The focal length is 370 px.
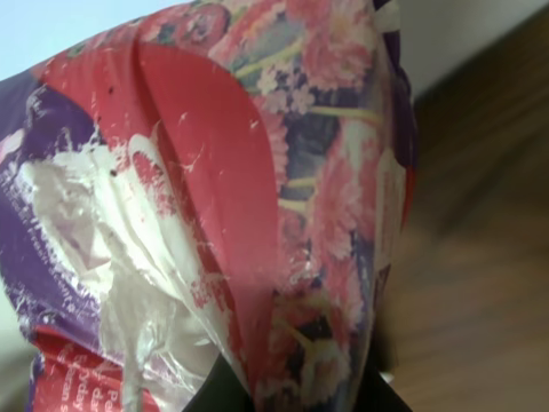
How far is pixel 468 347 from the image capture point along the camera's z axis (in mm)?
202

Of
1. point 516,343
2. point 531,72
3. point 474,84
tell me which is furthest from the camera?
point 474,84

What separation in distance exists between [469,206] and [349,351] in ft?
0.62

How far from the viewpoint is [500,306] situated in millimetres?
196

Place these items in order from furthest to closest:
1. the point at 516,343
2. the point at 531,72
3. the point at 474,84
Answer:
the point at 474,84, the point at 531,72, the point at 516,343

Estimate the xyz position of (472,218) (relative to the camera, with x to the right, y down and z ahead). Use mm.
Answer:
(117, 7, 215)

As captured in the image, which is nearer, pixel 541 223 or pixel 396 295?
pixel 541 223

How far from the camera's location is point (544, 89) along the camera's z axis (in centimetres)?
20.3

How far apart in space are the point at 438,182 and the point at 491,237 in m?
0.05

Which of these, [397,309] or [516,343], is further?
[397,309]

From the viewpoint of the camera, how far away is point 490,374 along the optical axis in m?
0.19

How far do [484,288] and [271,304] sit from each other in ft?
0.59

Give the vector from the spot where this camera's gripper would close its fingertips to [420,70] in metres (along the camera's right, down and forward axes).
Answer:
(0.090, -0.120, 0.136)

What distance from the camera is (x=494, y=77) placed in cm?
22.3

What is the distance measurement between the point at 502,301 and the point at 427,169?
9.0cm

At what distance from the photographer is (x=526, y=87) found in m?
0.21

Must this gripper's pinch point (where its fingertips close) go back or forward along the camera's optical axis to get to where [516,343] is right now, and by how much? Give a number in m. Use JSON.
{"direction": "forward", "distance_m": 0.092}

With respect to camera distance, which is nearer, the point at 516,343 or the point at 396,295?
the point at 516,343

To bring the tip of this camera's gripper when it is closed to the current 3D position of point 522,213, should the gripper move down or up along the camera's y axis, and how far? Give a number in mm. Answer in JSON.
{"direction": "up", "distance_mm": 30}

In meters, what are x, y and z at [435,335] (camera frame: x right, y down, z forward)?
(0.094, 0.076, 0.214)

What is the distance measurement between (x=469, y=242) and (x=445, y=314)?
4.4 centimetres

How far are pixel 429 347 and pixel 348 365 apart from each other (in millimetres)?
182

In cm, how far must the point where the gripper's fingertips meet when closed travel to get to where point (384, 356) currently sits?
16.4

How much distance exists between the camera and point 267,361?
66 mm

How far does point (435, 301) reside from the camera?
21.8cm

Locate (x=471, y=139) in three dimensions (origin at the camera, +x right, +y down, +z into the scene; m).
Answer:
(0.121, -0.041, 0.224)

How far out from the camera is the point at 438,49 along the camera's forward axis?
220 mm
